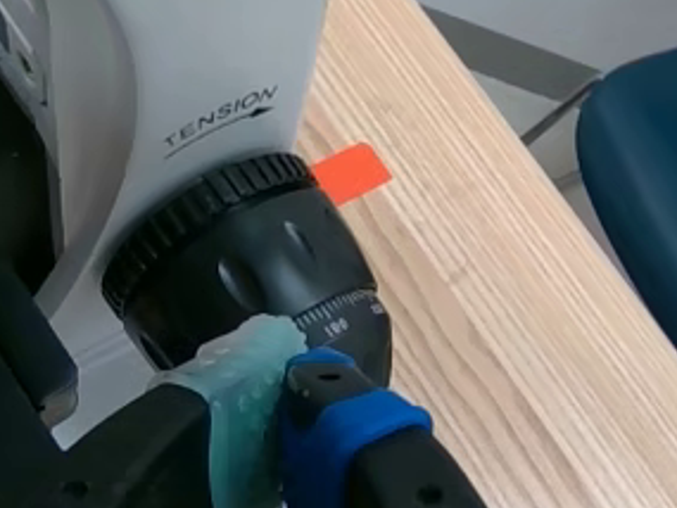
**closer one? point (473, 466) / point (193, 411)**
point (193, 411)

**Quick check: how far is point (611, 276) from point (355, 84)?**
135 millimeters

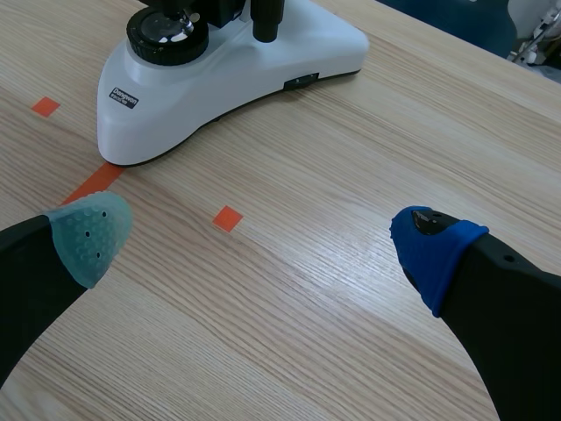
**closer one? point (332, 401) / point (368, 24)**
point (332, 401)

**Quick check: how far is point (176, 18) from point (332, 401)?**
316 millimeters

